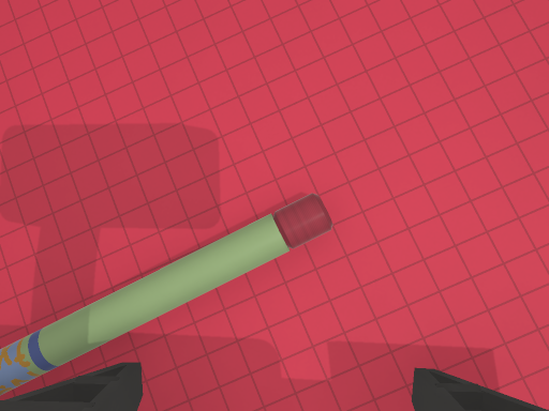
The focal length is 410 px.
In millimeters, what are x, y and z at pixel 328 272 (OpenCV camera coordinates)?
(13, 17, 102)

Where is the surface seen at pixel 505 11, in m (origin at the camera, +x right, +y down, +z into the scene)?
(0.060, -0.050, 0.107)

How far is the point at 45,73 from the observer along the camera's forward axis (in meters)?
0.117

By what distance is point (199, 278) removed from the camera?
3.74 inches

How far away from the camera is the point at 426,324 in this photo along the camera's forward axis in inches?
3.89

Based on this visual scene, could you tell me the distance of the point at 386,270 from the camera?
0.101 metres

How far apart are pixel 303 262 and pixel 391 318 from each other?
0.025 meters

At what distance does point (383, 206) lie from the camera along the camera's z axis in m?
0.103

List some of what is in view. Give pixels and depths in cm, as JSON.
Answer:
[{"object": "pen", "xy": [163, 290], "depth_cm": 9.5}]

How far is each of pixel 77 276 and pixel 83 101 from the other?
0.048 metres

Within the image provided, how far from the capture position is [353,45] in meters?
0.109

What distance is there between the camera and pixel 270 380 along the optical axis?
0.329ft

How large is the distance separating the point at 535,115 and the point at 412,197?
37mm

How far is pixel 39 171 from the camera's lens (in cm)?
11.3
